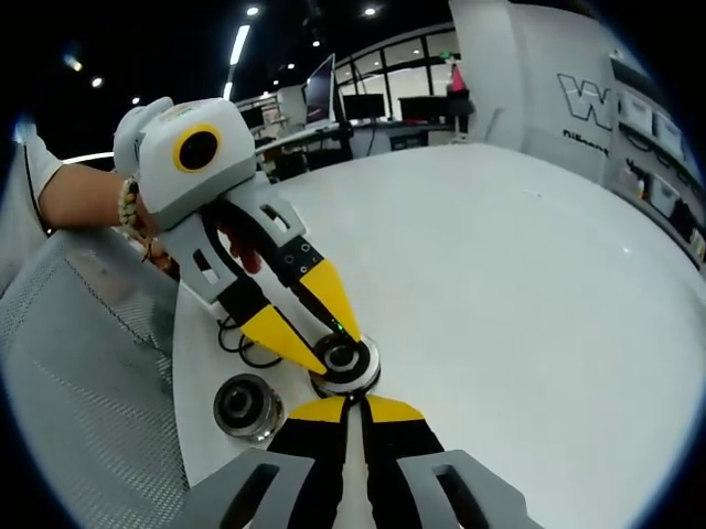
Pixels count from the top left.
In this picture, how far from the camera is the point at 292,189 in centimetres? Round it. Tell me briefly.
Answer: Roughly 46 cm from the viewpoint.
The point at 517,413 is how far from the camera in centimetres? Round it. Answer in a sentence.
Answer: The point at 517,413 sits about 9 cm away.
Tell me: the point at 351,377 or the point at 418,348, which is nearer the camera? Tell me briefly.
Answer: the point at 351,377
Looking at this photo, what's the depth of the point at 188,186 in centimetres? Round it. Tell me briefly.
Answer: Close to 9 cm.
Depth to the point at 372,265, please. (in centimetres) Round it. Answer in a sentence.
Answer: It's about 22 cm away.
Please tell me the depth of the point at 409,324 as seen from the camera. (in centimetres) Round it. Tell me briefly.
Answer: Looks like 16 cm.
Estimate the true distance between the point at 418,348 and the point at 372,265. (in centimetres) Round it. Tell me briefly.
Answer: Looks like 10 cm.
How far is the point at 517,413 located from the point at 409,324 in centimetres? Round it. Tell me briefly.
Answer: Just about 10 cm.
